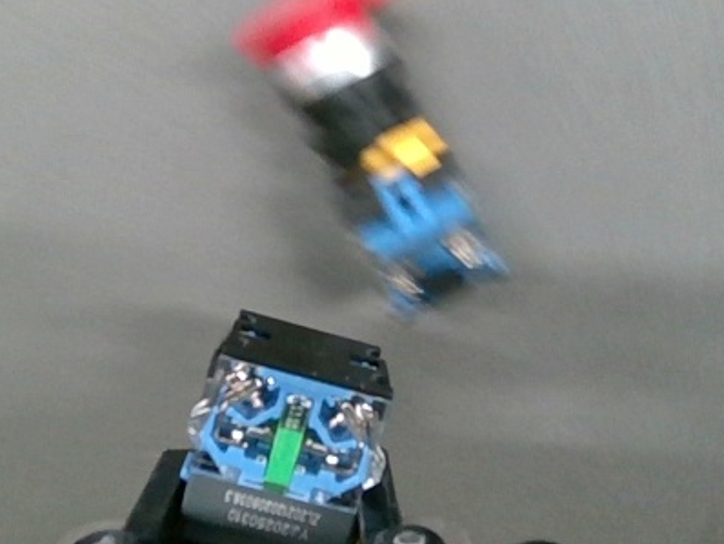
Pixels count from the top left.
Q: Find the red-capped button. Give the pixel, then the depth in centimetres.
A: (x=284, y=446), 12.8 centimetres
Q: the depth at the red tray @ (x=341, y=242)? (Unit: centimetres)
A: I can't see the red tray here.
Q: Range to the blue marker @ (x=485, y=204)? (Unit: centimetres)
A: No blue marker in view, so I can't say.
